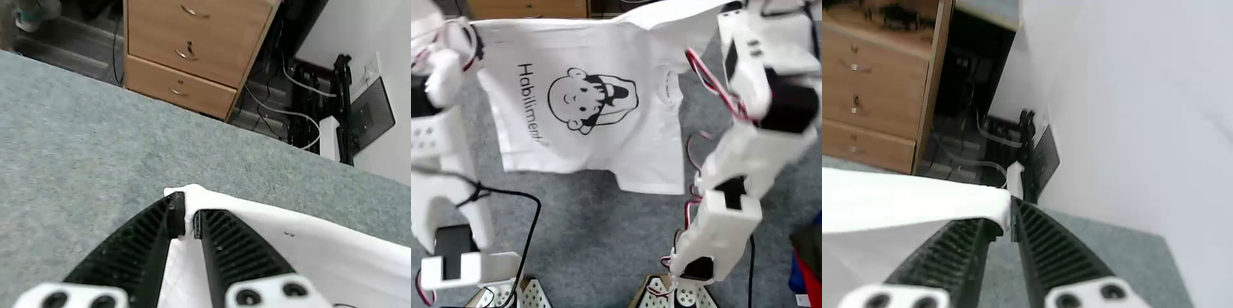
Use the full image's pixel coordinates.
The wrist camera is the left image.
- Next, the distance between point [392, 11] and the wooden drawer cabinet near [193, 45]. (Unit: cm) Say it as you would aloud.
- Seventy-three centimetres.
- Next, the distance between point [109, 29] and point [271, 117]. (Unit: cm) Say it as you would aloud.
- One hundred centimetres.
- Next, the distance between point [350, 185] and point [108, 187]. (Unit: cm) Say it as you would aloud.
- Thirty-seven centimetres.
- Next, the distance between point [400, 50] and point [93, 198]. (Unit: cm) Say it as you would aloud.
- One hundred four centimetres.
